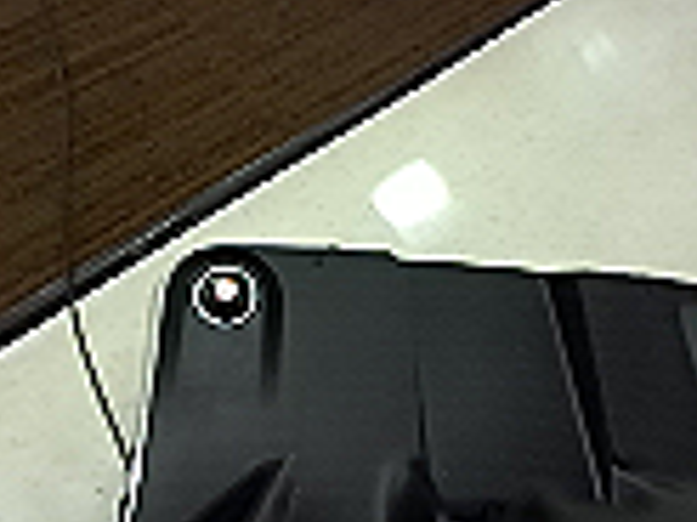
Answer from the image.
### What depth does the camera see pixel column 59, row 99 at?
around 71.4 cm

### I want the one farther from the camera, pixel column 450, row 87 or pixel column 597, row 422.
pixel column 450, row 87

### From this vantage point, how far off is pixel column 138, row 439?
around 36.1 cm

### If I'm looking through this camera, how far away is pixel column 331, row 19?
around 86.2 cm

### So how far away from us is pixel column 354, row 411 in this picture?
around 39.9 cm

